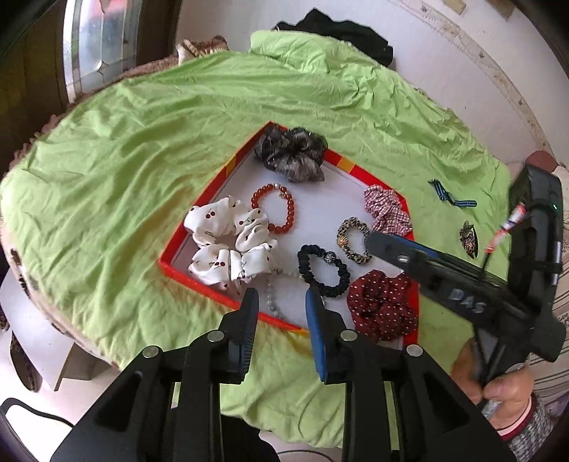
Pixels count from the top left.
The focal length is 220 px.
Operator: The tray at column 185, row 251 or the spot at column 422, row 148, which one's closer? Answer in a sentence.
Robot: The tray at column 185, row 251 is closest.
Operator: Is the bed at column 107, row 171 at a shallower depth than the spot at column 365, row 187?
Robot: yes
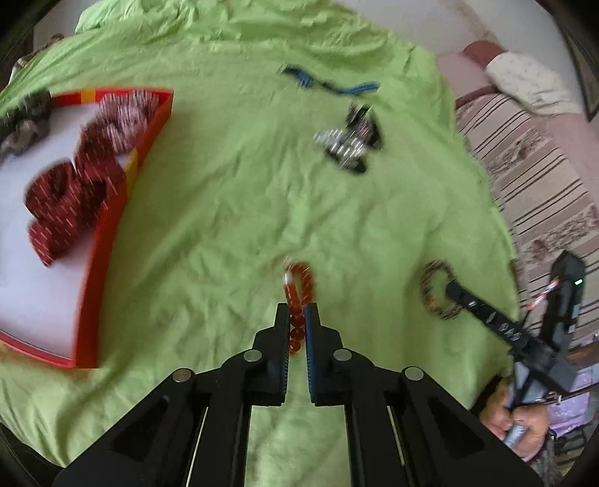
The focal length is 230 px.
Operator: The spot at column 436, row 326 or the green sheet at column 225, row 225, which one's closer? Answer in a sentence.
Robot: The green sheet at column 225, row 225 is closest.
Operator: Is the silver clip at column 343, row 144 at a shallower depth than the spot at column 184, row 284?
Robot: no
